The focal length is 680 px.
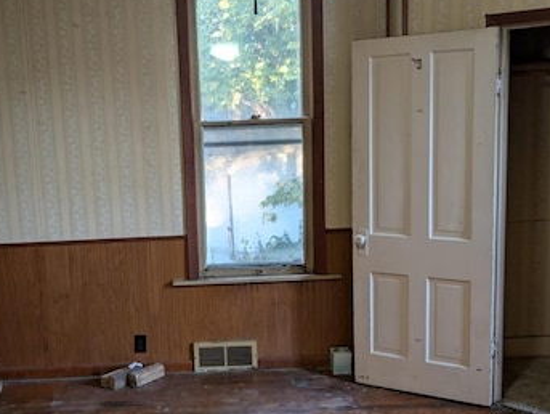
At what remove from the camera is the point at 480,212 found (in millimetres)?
3699

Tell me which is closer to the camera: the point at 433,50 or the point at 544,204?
the point at 433,50

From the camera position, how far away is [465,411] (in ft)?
12.3

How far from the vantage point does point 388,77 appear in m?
3.88

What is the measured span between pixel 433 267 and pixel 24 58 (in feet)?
8.86

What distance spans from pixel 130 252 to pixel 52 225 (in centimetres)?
52

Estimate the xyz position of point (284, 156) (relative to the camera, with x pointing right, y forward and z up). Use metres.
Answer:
(0.05, 4.29, 0.31)

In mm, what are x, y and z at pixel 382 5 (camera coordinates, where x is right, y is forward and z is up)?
(634, 4226, 1204)

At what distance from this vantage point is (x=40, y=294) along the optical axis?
4.20m

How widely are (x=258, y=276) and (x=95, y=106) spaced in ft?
4.83

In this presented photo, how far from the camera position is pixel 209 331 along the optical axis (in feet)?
14.3

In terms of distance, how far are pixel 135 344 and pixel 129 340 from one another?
47 mm

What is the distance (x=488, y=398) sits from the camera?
379 cm

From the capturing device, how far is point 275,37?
4.21m

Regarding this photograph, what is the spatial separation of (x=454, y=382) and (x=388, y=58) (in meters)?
1.83

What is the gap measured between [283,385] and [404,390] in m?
0.71

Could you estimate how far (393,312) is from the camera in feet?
13.2

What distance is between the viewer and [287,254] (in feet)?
14.4

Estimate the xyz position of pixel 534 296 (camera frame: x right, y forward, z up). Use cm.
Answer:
(169, 463, -59)
